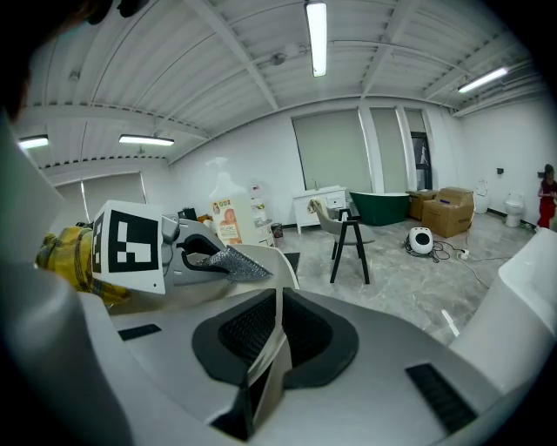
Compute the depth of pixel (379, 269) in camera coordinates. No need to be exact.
112cm
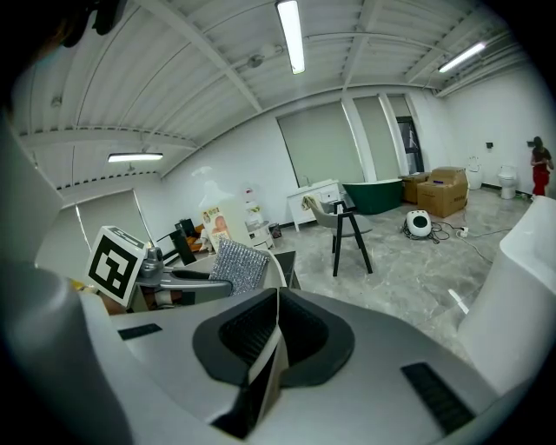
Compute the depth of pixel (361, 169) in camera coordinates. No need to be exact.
257cm
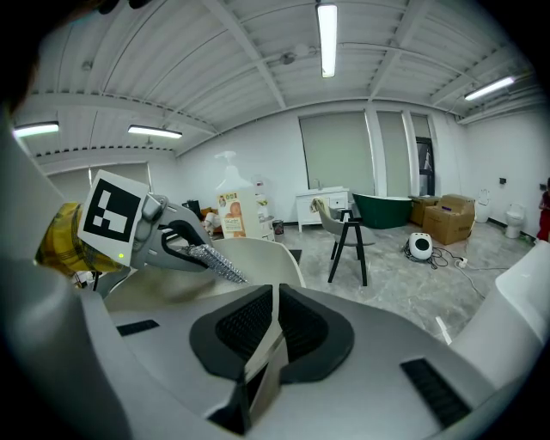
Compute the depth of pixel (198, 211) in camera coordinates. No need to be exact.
352cm
